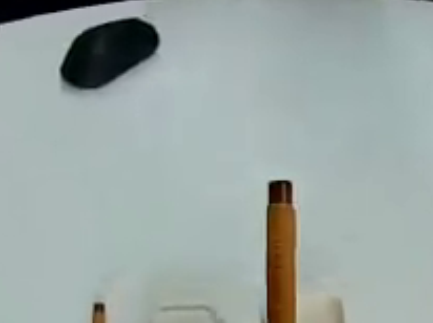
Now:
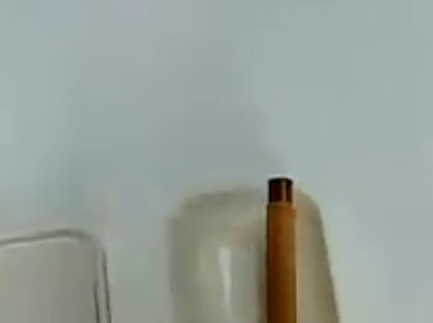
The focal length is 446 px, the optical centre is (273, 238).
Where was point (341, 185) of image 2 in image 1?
[358, 286]
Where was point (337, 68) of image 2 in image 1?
[360, 207]
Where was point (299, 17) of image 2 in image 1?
[338, 167]
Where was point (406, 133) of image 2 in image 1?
[399, 252]
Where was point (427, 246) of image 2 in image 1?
[405, 322]
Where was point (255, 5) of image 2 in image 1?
[310, 156]
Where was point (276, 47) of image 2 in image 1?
[323, 191]
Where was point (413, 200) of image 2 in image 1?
[399, 295]
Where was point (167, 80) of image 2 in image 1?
[256, 214]
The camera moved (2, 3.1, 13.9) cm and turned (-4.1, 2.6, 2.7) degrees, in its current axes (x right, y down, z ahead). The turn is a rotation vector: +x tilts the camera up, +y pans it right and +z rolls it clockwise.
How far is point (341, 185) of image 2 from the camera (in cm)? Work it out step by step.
Match in image 1: (358, 286)
Lens distortion: small
With the camera's turn undone = (358, 286) rotated by (4.1, -2.6, -2.7) degrees = (338, 250)
Shift in y = 250 - 185 = 65 px
Pixels from centre = 250 - 238 = 12 px
Depth = (focal length * move down - pixels from centre * move ahead) / shift = (446 * 3.1 - 12 * 13.9) / 65 = (1382.6 - 166.8) / 65 = 1215.8 / 65 = 18.7 cm
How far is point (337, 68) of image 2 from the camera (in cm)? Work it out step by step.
Match in image 1: (360, 207)
Lens distortion: too large to triangulate
Estimated depth: about 20.4 cm
